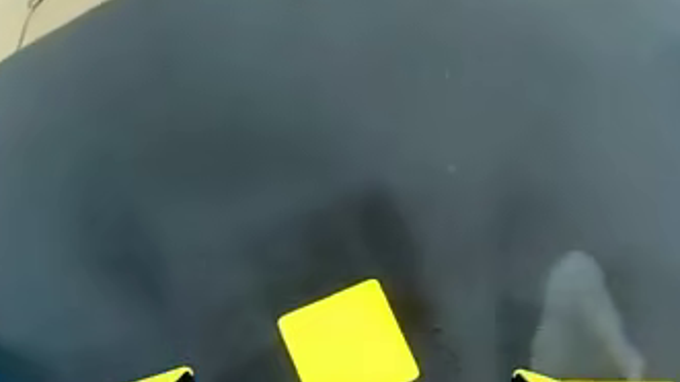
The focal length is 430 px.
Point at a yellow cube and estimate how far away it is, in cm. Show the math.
Pixel: (346, 344)
Endpoints: (295, 370), (400, 326)
Apparent size = sqrt((400 - 295)^2 + (370 - 326)^2) = 114 px
True size ≈ 3.0 cm
Distance = focal length * true size / apparent size = 430 * 3.0 / 114 = 11.3 cm
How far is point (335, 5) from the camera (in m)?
0.186
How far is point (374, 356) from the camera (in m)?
0.111
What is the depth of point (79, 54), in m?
0.187
